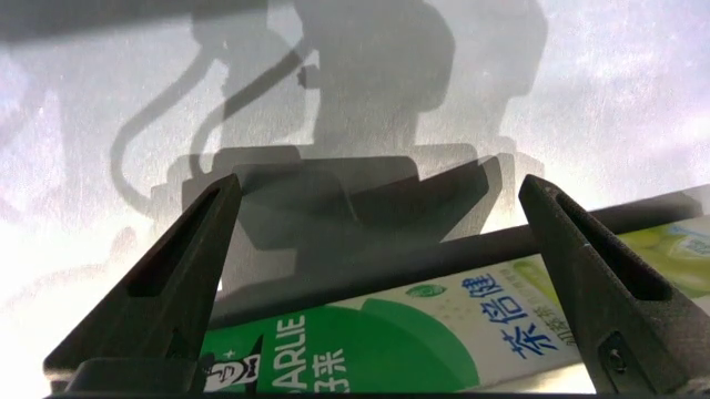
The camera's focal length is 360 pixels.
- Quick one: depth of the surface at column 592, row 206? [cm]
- About 15.6 centimeters
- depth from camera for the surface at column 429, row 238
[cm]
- About 15.1 centimeters
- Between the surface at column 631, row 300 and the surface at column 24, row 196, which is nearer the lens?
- The surface at column 631, row 300
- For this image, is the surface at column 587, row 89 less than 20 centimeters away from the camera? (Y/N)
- Y
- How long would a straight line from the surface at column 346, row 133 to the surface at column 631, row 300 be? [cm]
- About 9.7 centimeters
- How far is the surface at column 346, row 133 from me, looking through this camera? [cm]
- About 13.5 centimeters
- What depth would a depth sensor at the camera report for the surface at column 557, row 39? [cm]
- About 13.3 centimeters
